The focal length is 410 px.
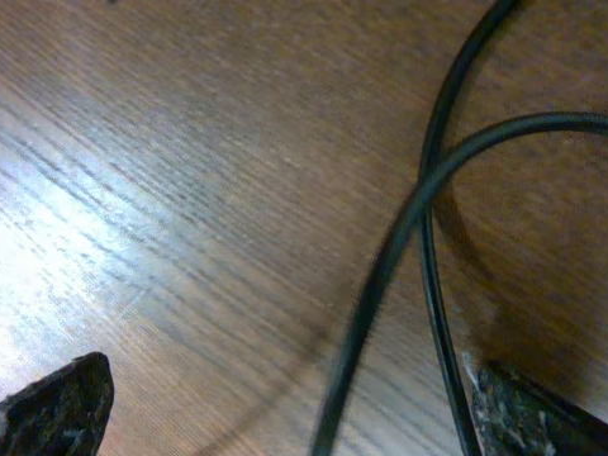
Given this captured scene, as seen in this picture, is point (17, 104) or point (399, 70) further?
point (17, 104)

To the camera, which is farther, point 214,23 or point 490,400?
point 214,23

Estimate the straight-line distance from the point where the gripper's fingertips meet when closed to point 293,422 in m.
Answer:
0.03

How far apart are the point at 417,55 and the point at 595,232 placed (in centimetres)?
5.4

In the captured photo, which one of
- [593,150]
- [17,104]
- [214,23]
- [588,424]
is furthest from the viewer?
[17,104]

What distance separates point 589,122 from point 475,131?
2.2 cm

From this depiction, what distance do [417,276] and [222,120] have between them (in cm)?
6.6

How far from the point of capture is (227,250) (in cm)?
11.7

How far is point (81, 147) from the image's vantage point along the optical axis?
13.0cm

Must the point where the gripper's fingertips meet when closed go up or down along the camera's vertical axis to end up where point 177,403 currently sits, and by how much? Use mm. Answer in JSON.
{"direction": "down", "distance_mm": 22}

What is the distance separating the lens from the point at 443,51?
0.09 meters

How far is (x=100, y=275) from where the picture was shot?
135mm

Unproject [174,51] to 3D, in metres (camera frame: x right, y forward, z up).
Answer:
(-0.036, 0.114, 0.049)

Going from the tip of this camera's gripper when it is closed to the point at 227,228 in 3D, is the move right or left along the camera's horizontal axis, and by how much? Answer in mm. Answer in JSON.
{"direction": "left", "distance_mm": 20}

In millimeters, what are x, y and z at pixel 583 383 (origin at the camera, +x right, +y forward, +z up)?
(62, 92, -35)

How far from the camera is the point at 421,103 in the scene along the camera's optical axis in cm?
9.5

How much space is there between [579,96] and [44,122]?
151 mm

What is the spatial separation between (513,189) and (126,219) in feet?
0.36

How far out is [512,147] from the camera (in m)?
0.09

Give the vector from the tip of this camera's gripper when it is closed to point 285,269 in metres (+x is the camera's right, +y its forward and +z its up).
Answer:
(-0.003, 0.017, 0.023)

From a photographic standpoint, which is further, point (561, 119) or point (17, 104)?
point (17, 104)

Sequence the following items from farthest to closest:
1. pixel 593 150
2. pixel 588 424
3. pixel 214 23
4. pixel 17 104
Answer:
pixel 17 104 > pixel 214 23 > pixel 593 150 > pixel 588 424

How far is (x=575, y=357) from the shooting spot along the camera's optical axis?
0.09 m

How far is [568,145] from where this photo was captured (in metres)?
0.09

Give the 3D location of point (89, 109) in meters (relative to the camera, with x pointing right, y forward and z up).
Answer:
(-0.067, 0.127, 0.037)

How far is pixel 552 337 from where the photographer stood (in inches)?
3.66

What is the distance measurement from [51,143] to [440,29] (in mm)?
123
